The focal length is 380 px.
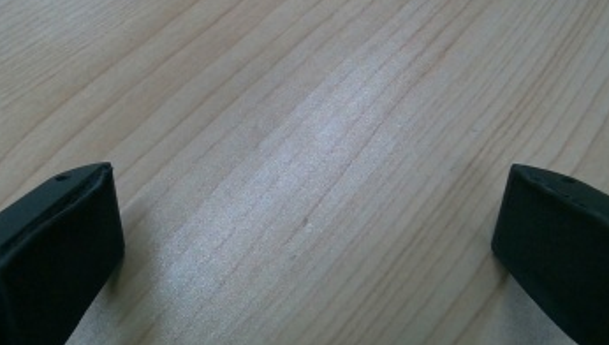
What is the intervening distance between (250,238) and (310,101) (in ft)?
0.15

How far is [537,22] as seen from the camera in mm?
135

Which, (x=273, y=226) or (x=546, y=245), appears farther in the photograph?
(x=273, y=226)

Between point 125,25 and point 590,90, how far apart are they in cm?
15.0

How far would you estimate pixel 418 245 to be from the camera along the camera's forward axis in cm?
10.0

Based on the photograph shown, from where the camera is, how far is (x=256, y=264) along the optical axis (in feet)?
0.31

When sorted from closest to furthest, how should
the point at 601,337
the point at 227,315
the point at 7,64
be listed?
the point at 601,337, the point at 227,315, the point at 7,64

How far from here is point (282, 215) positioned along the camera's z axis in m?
0.10

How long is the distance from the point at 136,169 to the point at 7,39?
0.217 feet

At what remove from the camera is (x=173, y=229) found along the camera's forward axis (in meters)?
0.10

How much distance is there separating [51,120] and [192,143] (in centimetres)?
4.2

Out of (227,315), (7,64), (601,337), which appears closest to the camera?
(601,337)

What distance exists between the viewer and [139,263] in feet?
0.31

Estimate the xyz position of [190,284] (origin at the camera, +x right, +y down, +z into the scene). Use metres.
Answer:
(-0.028, 0.028, 0.092)

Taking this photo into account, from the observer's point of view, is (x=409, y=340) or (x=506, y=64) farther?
(x=506, y=64)

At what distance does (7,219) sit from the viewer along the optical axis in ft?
0.19

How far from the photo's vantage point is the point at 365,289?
0.311 ft

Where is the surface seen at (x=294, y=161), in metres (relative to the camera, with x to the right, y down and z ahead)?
(-0.003, -0.003, 0.108)

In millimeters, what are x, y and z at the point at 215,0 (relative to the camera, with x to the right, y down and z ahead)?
(-30, -58, 130)

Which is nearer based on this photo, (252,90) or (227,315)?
(227,315)

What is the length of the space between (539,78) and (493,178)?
0.04 m

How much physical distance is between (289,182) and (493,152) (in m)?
0.06

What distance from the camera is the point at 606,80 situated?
12.7cm
